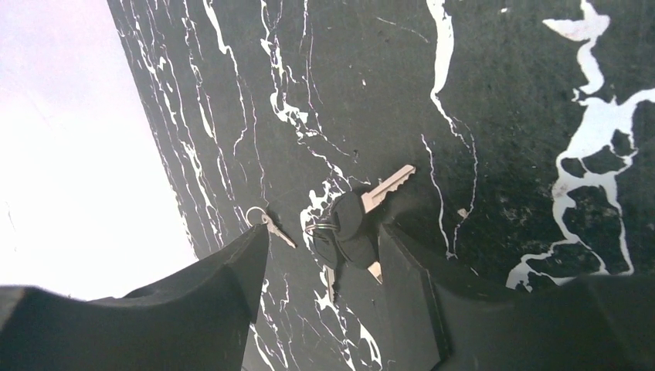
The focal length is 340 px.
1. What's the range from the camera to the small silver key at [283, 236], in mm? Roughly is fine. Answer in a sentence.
The small silver key at [283, 236] sits about 222 mm away.
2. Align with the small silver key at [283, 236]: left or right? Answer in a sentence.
Pretty sure it's left.
